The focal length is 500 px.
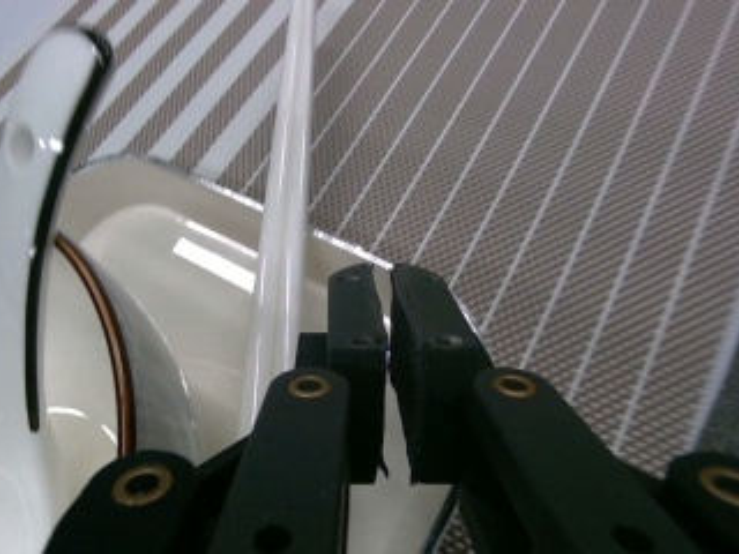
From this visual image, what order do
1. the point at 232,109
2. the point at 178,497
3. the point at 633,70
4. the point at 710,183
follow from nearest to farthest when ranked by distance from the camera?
the point at 178,497 < the point at 710,183 < the point at 633,70 < the point at 232,109

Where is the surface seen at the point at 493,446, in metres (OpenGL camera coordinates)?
(0.016, -0.022, -0.065)

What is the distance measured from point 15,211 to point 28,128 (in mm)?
13

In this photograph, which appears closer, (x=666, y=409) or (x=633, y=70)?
(x=666, y=409)

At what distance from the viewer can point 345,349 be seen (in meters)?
0.08

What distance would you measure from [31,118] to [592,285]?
5.12 inches

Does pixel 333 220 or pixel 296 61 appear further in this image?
pixel 296 61

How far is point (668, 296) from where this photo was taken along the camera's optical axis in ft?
0.43

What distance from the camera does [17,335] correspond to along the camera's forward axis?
0.270 ft

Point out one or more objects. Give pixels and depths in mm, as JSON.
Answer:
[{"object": "brown-and-white striped placemat", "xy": [566, 174], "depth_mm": 151}, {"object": "square white plate", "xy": [199, 261], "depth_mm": 156}, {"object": "white spoon", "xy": [26, 231], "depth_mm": 77}]

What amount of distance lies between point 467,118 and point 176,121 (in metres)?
0.11

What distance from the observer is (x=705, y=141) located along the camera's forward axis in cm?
14.9

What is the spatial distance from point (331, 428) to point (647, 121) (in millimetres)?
144

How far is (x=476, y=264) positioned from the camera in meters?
0.14

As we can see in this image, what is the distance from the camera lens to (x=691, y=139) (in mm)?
150

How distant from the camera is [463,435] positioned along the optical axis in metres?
0.08

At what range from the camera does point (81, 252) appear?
8.0cm

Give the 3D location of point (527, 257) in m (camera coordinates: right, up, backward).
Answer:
(0.044, 0.005, -0.142)
